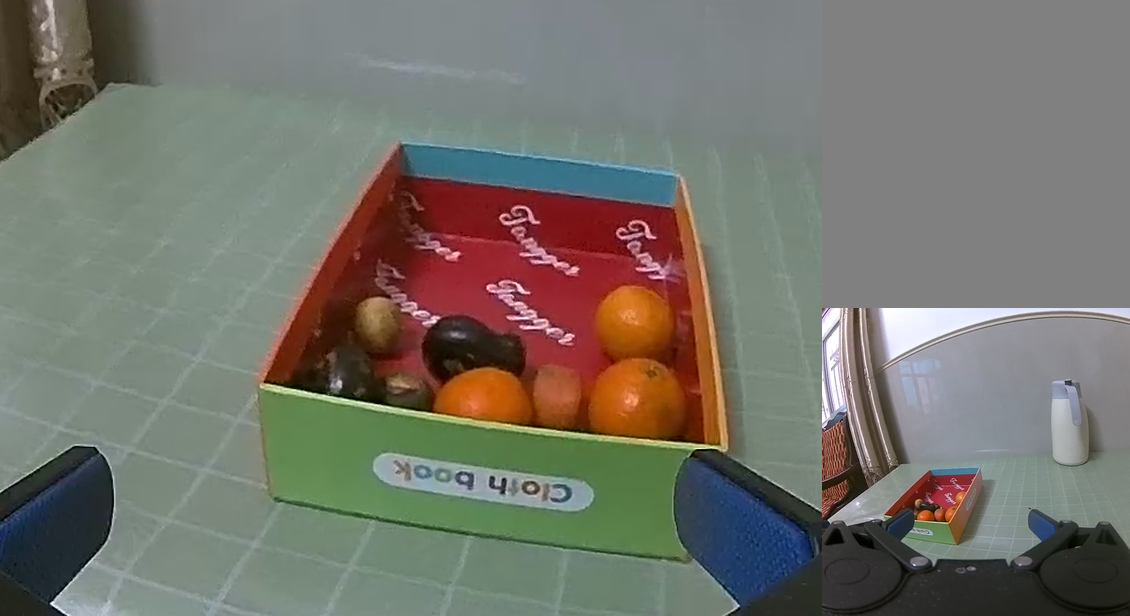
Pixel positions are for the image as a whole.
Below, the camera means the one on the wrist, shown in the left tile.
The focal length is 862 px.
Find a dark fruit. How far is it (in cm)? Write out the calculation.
Pixel: (462, 347)
Edge pixels: (421, 351), (522, 342)
Size in pixels = sqrt((522 - 421)**2 + (351 - 342)**2) = 101 px
True size ~ 4.3 cm
Depth = focal length * true size / size in pixels = 862 * 4.3 / 101 = 36.7 cm
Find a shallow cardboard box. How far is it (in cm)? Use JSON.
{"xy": [488, 497], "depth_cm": 29.7}
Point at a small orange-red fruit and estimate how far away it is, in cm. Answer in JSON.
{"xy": [555, 393], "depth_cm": 34.3}
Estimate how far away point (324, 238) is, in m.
0.516
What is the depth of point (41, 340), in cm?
41.1
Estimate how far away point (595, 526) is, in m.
0.294
